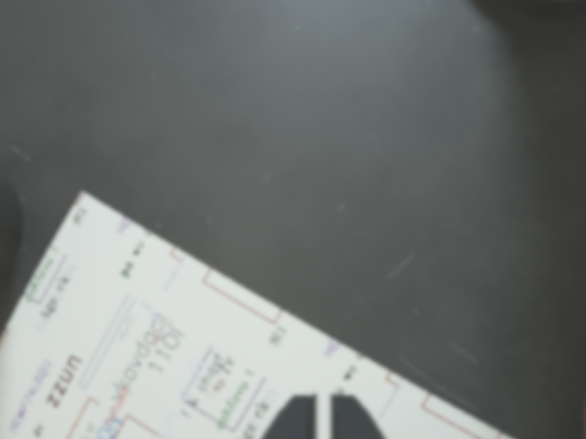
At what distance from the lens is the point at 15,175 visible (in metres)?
0.282

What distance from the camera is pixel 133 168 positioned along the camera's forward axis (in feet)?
0.908

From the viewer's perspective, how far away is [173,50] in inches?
11.33

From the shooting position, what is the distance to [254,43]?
0.285 metres

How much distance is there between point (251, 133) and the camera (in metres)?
0.275

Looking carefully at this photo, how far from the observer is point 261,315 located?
0.844 feet

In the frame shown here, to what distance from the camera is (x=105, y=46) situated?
0.959ft

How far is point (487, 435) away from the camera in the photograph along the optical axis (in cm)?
23.9
